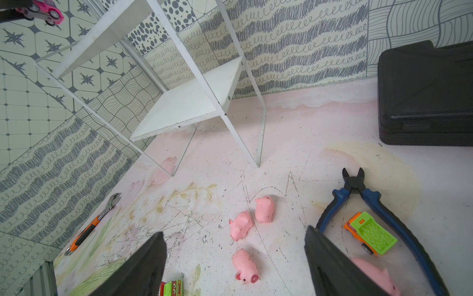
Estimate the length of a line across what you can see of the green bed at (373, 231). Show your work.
Actual size ≈ 2.5 cm
Edge pixels: (365, 241), (380, 225)
Apparent size = sqrt((380 - 365)^2 + (241 - 225)^2) = 22 px
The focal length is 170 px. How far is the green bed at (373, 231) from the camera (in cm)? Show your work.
Depth = focal length * actual size / apparent size = 170 * 2.5 / 22 = 19.3 cm
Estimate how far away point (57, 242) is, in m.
0.57
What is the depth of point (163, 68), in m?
0.74
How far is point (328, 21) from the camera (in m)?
0.37
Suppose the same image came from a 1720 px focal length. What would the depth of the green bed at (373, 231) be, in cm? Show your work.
Depth = focal length * actual size / apparent size = 1720 * 2.5 / 22 = 195.5 cm
